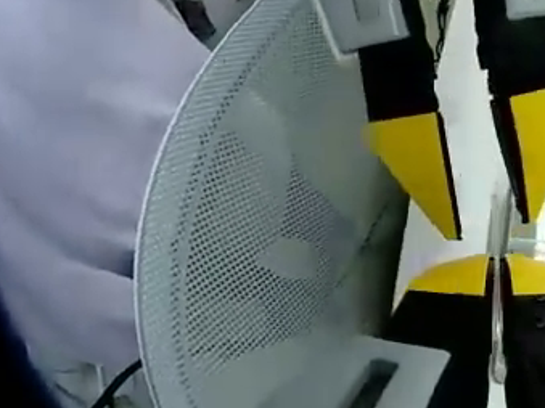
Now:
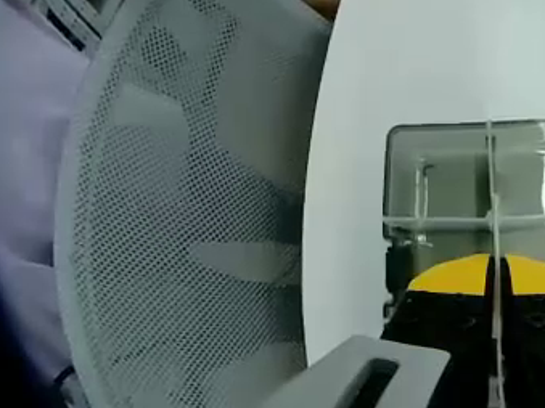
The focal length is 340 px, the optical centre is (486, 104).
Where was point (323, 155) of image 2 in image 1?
hidden
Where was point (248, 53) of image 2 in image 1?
hidden
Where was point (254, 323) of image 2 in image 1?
[335, 318]
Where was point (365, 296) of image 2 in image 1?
hidden
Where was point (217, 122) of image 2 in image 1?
[334, 138]
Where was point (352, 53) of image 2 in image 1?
[456, 99]
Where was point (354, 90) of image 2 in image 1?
[458, 132]
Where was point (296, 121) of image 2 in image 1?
hidden
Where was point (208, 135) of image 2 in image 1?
[324, 148]
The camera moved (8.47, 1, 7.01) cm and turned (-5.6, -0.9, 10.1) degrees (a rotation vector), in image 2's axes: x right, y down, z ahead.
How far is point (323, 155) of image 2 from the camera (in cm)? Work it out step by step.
In image 1: hidden, so can't triangulate
Depth by eye ≈ 22.9 cm
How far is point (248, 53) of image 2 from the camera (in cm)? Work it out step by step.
In image 1: hidden, so can't triangulate
Depth by eye ≈ 22.4 cm
